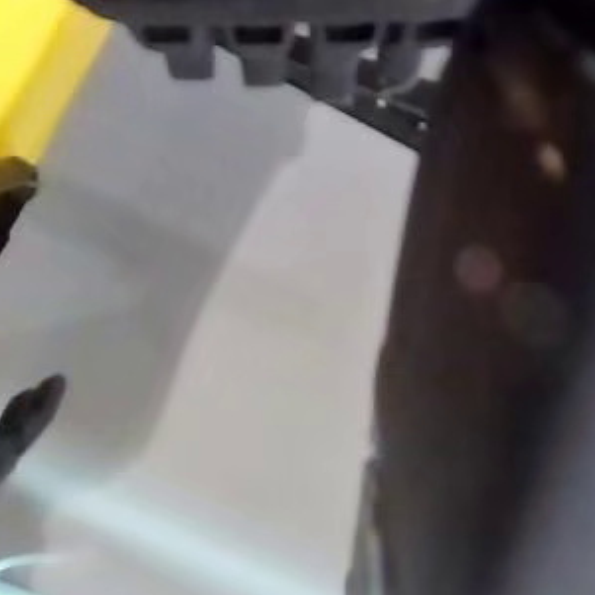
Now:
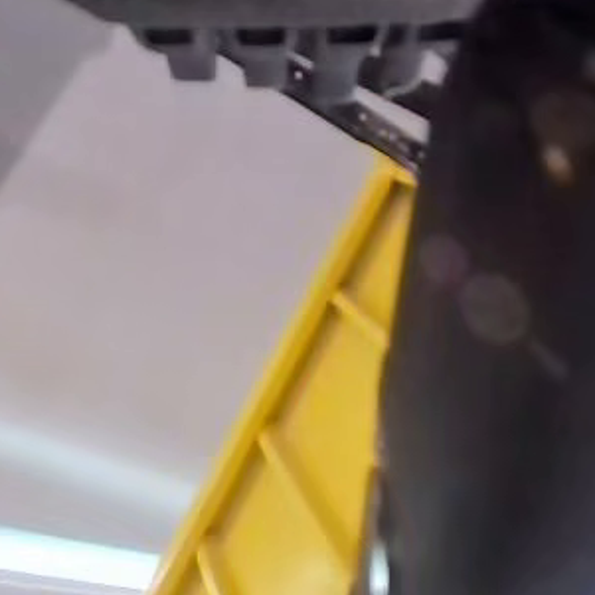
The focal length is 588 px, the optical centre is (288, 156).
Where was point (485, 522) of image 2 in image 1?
on the gripper
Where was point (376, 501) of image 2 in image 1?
on the gripper
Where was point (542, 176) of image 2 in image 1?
on the gripper
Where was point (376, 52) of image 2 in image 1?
on the gripper
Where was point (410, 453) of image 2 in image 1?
on the gripper
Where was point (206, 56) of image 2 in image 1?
on the gripper
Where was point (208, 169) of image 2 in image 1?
hidden
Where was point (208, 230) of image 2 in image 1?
hidden
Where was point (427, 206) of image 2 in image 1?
on the gripper
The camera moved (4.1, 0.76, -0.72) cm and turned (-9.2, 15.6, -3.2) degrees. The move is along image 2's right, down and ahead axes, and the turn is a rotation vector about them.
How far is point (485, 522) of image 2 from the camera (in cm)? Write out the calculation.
In image 1: it moves with the camera, so can't triangulate
Estimated depth: about 6.0 cm
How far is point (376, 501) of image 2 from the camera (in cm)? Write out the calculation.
In image 1: it moves with the camera, so can't triangulate
Estimated depth: about 7.2 cm
